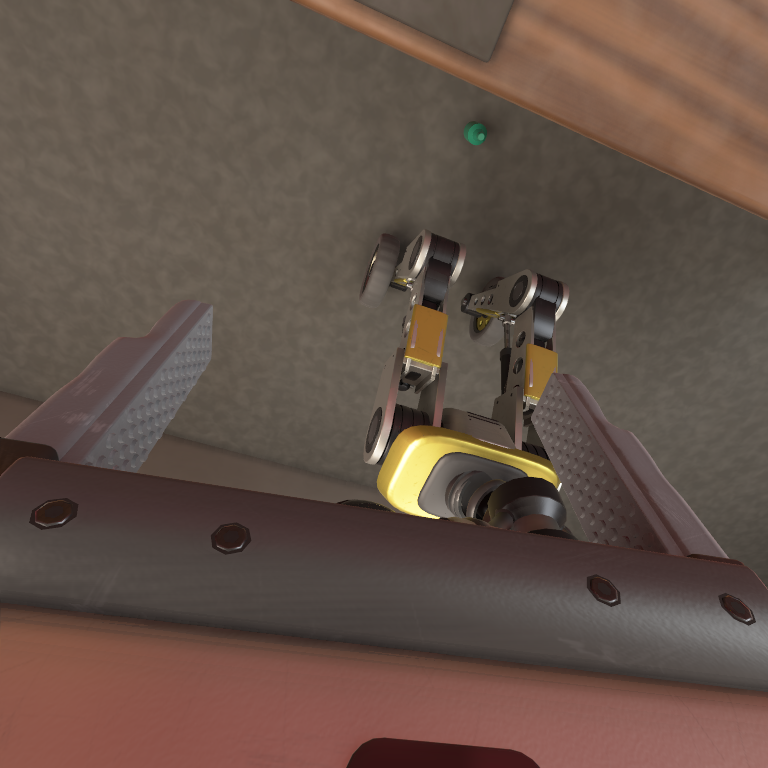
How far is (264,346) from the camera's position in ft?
5.13

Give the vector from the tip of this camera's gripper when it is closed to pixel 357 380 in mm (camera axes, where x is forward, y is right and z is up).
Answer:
(1489, -95, 6)

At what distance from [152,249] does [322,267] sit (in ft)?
1.67

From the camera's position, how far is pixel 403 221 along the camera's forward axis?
1333 millimetres

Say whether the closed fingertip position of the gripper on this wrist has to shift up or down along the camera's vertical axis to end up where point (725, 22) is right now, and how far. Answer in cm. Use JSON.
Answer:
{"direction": "up", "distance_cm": 36.0}

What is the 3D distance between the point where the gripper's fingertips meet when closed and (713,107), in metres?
0.59

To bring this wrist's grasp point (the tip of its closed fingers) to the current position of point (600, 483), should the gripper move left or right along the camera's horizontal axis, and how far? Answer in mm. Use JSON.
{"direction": "right", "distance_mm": 55}

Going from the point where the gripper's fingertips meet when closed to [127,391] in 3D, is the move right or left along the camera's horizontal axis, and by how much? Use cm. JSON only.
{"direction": "left", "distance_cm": 5.4}

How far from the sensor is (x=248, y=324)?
1.52 meters

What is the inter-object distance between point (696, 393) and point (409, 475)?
1457mm

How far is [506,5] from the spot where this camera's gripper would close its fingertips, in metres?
0.48

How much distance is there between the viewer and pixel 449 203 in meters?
1.31

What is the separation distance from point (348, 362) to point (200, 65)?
2.987ft

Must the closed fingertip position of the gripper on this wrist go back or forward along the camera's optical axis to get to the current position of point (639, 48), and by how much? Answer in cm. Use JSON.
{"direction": "forward", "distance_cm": 32.4}

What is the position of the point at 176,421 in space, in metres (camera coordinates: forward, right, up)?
(1.745, -0.788, -0.142)

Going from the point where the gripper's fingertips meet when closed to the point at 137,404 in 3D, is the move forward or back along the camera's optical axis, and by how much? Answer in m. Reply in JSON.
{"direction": "back", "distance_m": 0.055}

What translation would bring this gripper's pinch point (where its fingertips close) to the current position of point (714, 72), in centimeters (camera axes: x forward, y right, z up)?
(33.6, 35.2, 32.5)

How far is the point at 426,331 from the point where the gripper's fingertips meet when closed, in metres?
0.69

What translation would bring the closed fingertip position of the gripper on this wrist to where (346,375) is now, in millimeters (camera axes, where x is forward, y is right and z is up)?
(1477, -133, 24)

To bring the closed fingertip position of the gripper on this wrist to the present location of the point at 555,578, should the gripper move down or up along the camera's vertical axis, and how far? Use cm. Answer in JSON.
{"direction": "down", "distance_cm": 3.3}
